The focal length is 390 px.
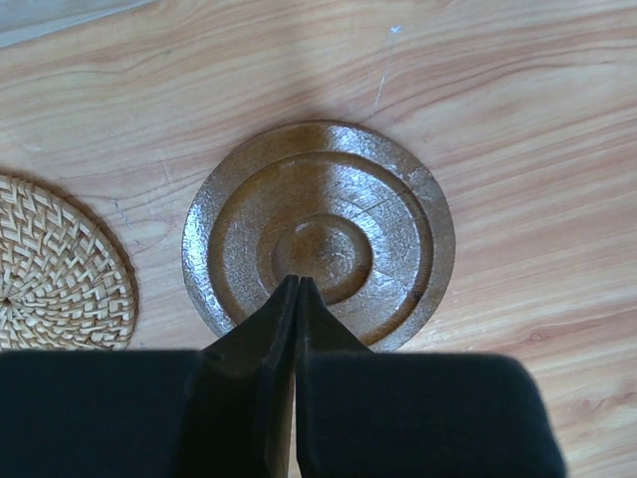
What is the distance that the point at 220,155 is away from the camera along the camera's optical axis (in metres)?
0.148

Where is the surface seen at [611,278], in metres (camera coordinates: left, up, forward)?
(-0.137, -0.019, 0.177)

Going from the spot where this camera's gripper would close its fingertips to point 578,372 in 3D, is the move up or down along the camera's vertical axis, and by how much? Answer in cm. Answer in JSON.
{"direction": "down", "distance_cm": 5.1}

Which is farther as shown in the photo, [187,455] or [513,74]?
[513,74]

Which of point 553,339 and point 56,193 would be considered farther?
point 553,339

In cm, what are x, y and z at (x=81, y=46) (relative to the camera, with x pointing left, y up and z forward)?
(8.1, 6.6, 13.2)

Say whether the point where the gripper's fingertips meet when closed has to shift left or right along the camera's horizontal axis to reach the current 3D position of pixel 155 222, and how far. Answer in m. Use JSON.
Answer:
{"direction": "left", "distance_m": 0.058}

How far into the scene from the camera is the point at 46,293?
0.529 ft

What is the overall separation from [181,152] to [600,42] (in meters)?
0.160

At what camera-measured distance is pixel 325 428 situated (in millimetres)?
30

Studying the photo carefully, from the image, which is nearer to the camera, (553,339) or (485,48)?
(485,48)

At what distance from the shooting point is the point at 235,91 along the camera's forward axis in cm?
14.0

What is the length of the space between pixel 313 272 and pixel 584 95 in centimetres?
12.6

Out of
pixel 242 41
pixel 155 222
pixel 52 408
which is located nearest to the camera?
pixel 52 408

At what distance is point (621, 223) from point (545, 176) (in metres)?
0.044

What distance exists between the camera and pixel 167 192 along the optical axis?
152mm

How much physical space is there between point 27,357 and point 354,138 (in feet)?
0.403

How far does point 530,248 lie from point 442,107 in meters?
0.075

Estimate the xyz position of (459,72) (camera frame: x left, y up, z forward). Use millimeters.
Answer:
(-53, 60, 142)

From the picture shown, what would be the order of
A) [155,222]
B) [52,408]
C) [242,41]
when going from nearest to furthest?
[52,408], [242,41], [155,222]

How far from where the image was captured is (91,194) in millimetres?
151

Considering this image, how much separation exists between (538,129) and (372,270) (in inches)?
3.37

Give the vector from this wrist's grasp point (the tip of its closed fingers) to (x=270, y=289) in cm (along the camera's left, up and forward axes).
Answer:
(1.3, -0.3, 1.2)

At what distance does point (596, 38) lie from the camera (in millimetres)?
140

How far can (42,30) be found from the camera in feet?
0.423

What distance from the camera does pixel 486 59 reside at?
14.0cm

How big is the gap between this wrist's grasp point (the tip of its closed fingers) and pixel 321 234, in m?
0.023
